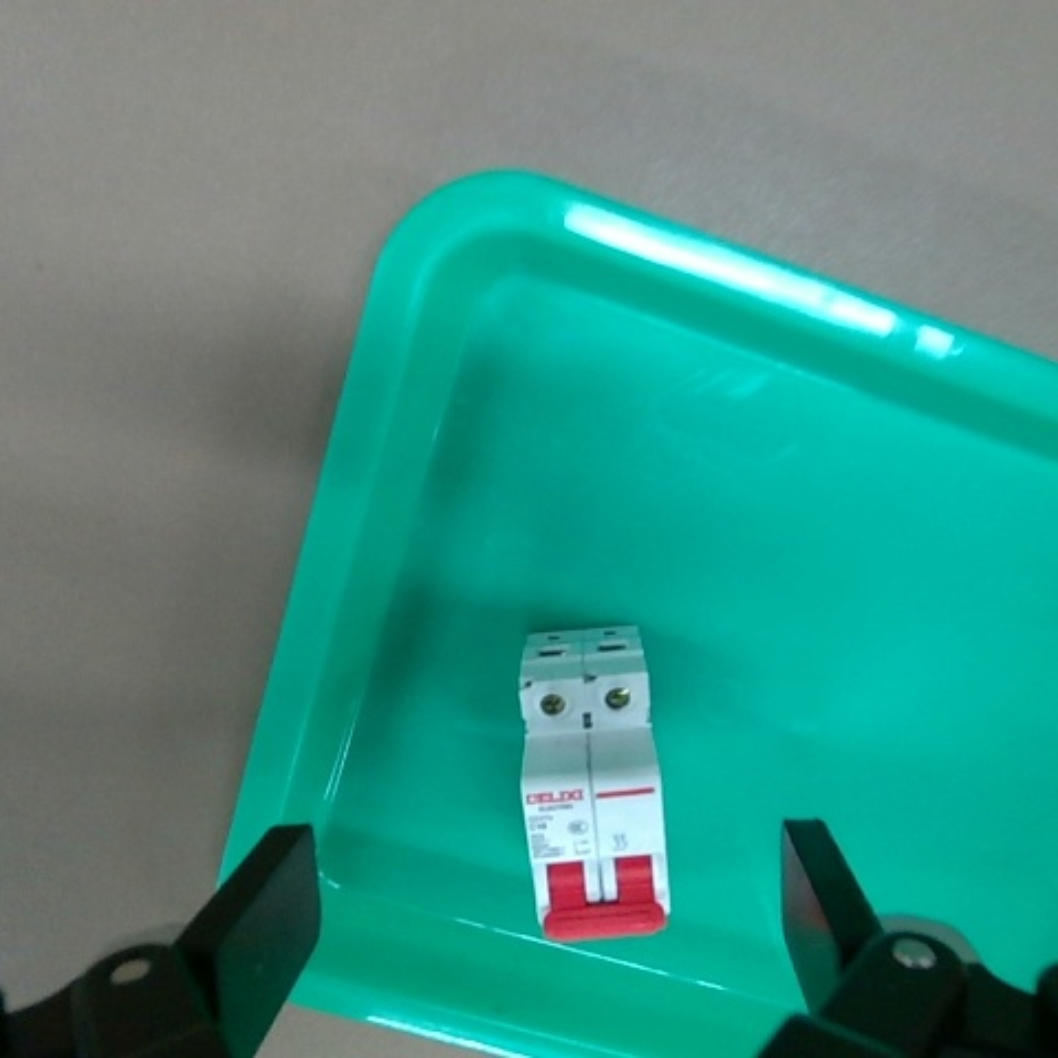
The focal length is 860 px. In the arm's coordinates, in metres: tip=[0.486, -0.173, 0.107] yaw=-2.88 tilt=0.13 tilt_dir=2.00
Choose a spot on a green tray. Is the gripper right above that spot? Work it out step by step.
Green tray: pixel (964, 596)
Spot straight below the gripper: (556, 686)
Gap right in the picture ~ 0.129 m
Gap up in the picture ~ 0.011 m
Picture right, in the arm's axes = (cos(yaw), sin(yaw)) = (cos(-2.88), sin(-2.88)) = (-0.966, -0.259)
Picture up, in the arm's axes = (-sin(yaw), cos(yaw)) = (0.259, -0.966)
Move = gap right * picture right + gap up * picture up = 0.129 * (-0.966, -0.259) + 0.011 * (0.259, -0.966) = (-0.122, -0.044) m
Goal = tip + move = (0.486, -0.173) + (-0.122, -0.044) = (0.364, -0.217) m
Length of the move = sqrt((-0.122)**2 + (-0.044)**2) = 0.130 m
Lined up (within 0.02 m)? 0.130 >= 0.02, so no
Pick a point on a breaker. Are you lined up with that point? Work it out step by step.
Breaker: pixel (591, 787)
Spot straight below the gripper: (556, 686)
Gap right in the picture ~ 0.009 m
Gap up in the picture ~ -0.018 m
Picture right, in the arm's axes = (cos(yaw), sin(yaw)) = (cos(-2.88), sin(-2.88)) = (-0.966, -0.259)
Picture up, in the arm's axes = (-sin(yaw), cos(yaw)) = (0.259, -0.966)
Move = gap right * picture right + gap up * picture up = 0.009 * (-0.966, -0.259) + (-0.018) * (0.259, -0.966) = (-0.013, 0.015) m
Goal = tip + move = (0.486, -0.173) + (-0.013, 0.015) = (0.473, -0.158) m
Length of the move = sqrt((-0.013)**2 + 0.015**2) = 0.01985 m
Lined up (within 0.02 m)? 0.01985 < 0.02, so yes
